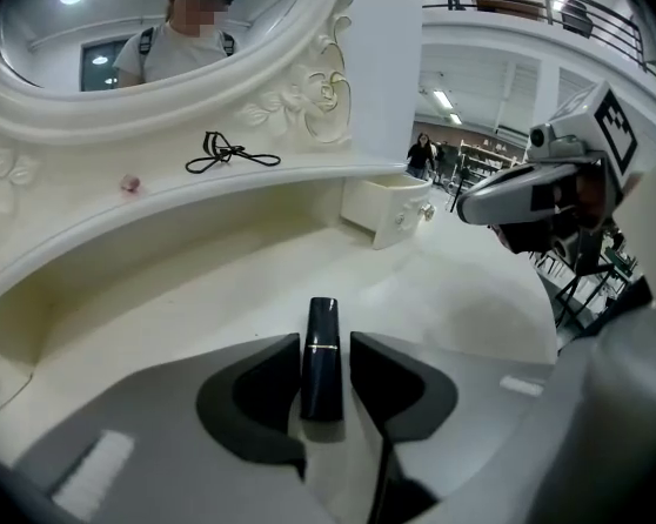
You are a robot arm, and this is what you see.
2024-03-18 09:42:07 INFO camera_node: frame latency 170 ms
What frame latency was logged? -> 170 ms
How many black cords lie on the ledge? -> There is one black cord on the ledge.
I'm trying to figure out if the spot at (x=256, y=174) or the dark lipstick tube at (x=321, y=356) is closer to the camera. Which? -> Checking the spot at (x=256, y=174) against the dark lipstick tube at (x=321, y=356), the one with less depth is the dark lipstick tube at (x=321, y=356).
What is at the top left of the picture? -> It is a mirror in an ornate white frame.
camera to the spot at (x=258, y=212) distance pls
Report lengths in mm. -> From the viewpoint of this photo, the spot at (x=258, y=212) is 232 millimeters away.
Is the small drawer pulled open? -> Yes, the small drawer is pulled open.
